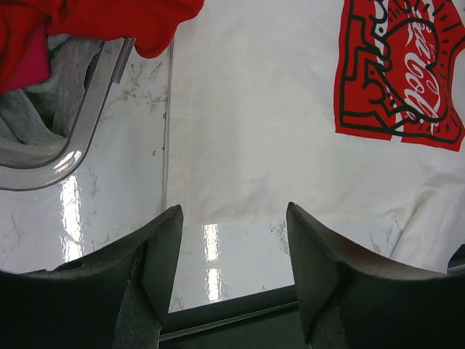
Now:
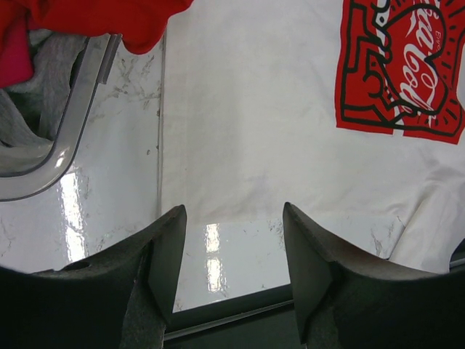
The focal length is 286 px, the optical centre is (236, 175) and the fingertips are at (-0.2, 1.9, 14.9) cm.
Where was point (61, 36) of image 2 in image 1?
[77, 40]
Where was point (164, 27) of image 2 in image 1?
[173, 33]
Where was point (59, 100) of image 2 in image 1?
[74, 100]
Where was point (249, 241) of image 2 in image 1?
[250, 241]
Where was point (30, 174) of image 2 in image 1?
[43, 167]
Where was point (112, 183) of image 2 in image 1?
[119, 182]
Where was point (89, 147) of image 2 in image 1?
[98, 146]
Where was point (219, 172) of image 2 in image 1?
[222, 173]
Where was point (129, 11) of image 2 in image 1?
[142, 18]
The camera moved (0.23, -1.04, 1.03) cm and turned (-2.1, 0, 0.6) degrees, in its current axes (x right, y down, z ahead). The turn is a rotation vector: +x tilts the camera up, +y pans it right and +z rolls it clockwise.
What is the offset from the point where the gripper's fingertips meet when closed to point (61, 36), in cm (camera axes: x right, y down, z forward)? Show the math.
In image 1: (77, 40)
Lens distortion: small
With the camera's turn undone = (77, 40) rotated by (2.1, 0, -0.6) degrees = (73, 29)
Shift in x = 73 - 61 = 12 px
Pixels from centre = 73 - 236 = -163 px
Depth = (focal length · move right - pixels from centre · move ahead) / shift = (286 · 0.23 - (-163) · 1.03) / 12 = (65.78 - (-167.89)) / 12 = 233.67 / 12 = 19.5 cm
Right of the camera ≈ -12.1 cm
Down from the camera ≈ -9.6 cm
Offset = (right, down, depth) - fingertips = (-12.1, -9.6, 19.5) - (-0.2, 1.9, 14.9) = (-11.9, -11.5, 4.6) cm
Would closing now pinch that exact spot? no
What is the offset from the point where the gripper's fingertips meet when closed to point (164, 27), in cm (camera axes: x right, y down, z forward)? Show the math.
In image 1: (173, 33)
Lens distortion: small
With the camera's turn undone = (173, 33) rotated by (2.1, 0, -0.6) degrees = (170, 20)
Shift in y = 20 - 27 = -7 px, too small to triangulate
Estimated depth ≈ 20.7 cm
Right of the camera ≈ -5.3 cm
Down from the camera ≈ -10.9 cm
Offset = (right, down, depth) - fingertips = (-5.3, -10.9, 20.7) - (-0.2, 1.9, 14.9) = (-5.1, -12.8, 5.8) cm
Would closing now pinch that exact spot? no
